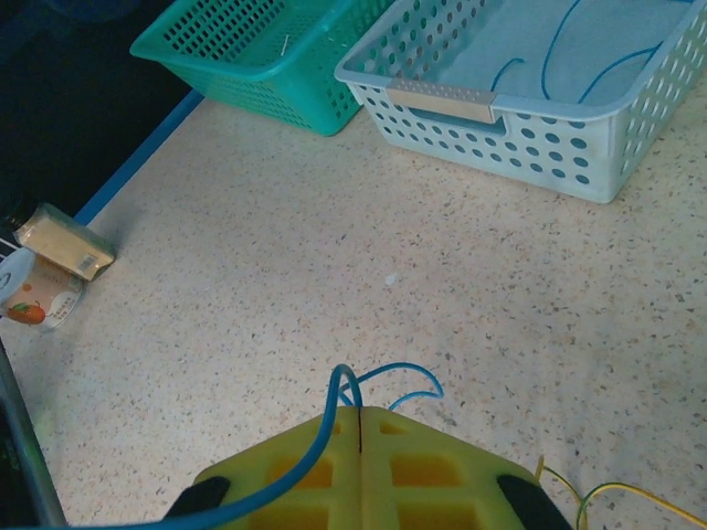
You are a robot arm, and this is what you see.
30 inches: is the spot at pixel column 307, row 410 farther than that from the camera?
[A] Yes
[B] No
B
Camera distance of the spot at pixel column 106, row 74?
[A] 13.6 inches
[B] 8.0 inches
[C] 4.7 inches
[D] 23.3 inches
D
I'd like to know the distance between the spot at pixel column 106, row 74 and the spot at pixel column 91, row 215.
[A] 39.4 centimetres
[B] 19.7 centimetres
B
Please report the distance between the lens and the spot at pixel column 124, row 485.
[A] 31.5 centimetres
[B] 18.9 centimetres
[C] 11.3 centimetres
A
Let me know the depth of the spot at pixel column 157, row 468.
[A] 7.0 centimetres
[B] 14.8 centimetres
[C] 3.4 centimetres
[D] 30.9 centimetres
D
